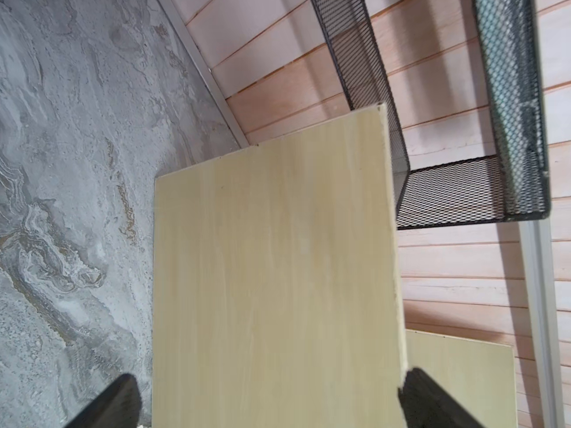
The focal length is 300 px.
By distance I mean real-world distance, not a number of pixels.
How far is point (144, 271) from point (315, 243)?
0.244 metres

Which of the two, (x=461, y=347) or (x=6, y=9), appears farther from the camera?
(x=461, y=347)

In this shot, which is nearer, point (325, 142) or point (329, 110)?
point (325, 142)

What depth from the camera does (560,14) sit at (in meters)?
0.297

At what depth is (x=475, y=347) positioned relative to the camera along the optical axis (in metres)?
0.543

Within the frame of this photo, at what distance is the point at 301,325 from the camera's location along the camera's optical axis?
0.802 feet

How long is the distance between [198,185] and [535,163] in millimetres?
308

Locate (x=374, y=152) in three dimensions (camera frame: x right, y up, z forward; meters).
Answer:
(0.064, 0.042, 0.219)

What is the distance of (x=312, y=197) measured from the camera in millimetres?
246

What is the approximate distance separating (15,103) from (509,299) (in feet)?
2.368

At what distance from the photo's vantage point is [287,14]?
37.5 cm

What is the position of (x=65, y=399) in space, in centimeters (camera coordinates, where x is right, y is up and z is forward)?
(-22.7, -17.9, 29.4)

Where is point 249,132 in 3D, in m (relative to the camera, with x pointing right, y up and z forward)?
(-0.064, 0.133, 0.516)

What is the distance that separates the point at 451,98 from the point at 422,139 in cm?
5.7

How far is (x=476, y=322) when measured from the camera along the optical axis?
57.8 centimetres

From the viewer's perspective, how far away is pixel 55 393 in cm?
28.9

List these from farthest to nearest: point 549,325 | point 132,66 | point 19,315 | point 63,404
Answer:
point 549,325 → point 132,66 → point 63,404 → point 19,315

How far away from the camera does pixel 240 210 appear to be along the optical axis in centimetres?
29.3

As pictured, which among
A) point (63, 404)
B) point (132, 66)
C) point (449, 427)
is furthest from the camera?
point (132, 66)

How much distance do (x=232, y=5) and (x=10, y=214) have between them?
1.136ft

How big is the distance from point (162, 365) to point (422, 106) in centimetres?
43.9

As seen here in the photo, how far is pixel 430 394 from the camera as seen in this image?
0.080 meters

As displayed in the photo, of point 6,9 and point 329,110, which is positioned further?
point 329,110
